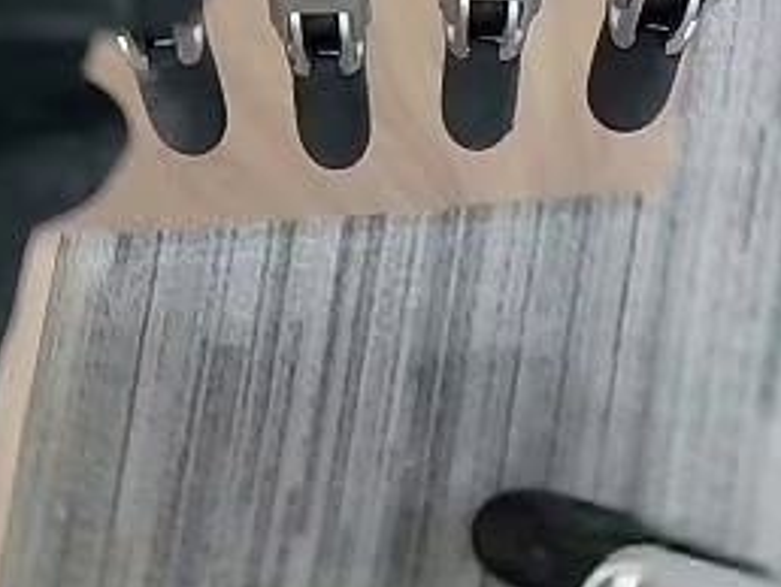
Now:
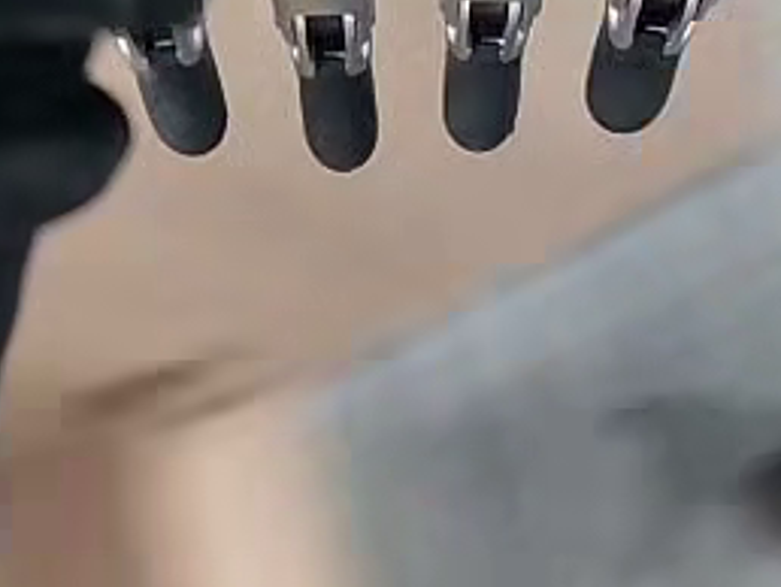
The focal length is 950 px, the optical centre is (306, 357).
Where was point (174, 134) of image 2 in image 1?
on the gripper
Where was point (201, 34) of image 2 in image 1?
on the gripper
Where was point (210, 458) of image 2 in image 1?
out of view
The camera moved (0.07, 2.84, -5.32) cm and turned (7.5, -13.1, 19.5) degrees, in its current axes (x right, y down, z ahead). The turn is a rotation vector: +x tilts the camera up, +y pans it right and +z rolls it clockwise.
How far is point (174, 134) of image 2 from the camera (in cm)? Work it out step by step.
Match in image 1: it moves with the camera, so can't triangulate
Estimated depth: about 16.6 cm
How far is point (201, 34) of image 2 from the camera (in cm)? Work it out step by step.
Match in image 1: it moves with the camera, so can't triangulate
Estimated depth: about 14.1 cm
